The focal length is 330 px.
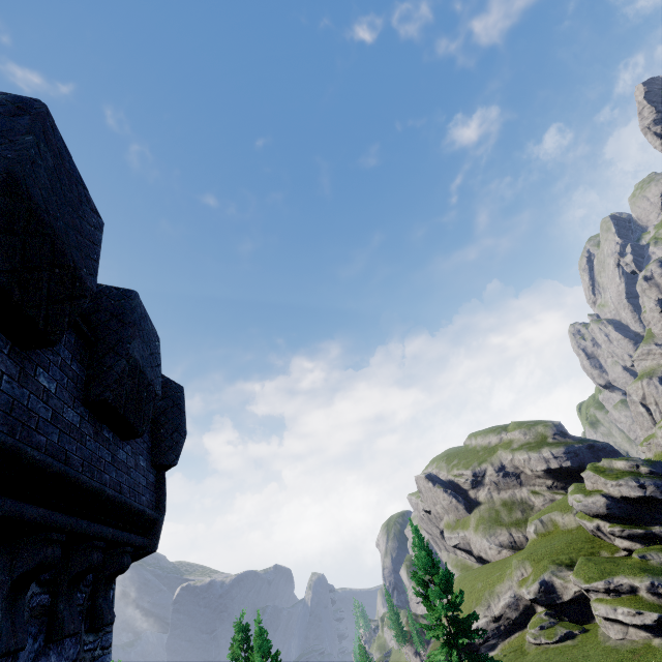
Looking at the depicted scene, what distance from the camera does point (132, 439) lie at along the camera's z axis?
497 cm

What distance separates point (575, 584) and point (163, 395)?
183ft

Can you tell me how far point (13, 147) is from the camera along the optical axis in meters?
2.49

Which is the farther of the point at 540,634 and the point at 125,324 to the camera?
the point at 540,634

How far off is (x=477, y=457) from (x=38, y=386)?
8985cm

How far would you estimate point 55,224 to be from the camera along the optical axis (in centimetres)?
283

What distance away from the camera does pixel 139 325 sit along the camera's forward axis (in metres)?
4.82

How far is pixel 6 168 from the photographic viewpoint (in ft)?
7.72

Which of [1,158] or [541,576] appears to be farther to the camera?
[541,576]

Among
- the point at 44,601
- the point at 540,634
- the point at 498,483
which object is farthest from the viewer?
the point at 498,483

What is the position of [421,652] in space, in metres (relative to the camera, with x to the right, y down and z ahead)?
(18.68, 66.28, 68.31)

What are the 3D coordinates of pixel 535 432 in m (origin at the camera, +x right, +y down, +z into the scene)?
(44.98, 22.43, 72.88)

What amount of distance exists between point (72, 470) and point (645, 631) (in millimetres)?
53841

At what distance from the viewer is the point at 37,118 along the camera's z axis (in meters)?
2.84

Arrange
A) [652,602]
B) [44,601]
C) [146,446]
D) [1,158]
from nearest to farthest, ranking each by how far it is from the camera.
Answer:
[1,158]
[44,601]
[146,446]
[652,602]

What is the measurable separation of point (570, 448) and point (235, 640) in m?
64.3

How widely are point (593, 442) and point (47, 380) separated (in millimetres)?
87077

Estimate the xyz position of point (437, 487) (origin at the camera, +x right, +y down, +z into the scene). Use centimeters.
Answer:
(2494, 3687, 7788)

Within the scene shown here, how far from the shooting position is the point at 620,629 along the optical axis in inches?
1375

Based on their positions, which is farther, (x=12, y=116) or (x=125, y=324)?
(x=125, y=324)

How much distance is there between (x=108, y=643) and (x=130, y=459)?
2411 mm

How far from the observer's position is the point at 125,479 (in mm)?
4824

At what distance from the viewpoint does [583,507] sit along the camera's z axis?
43.9 meters
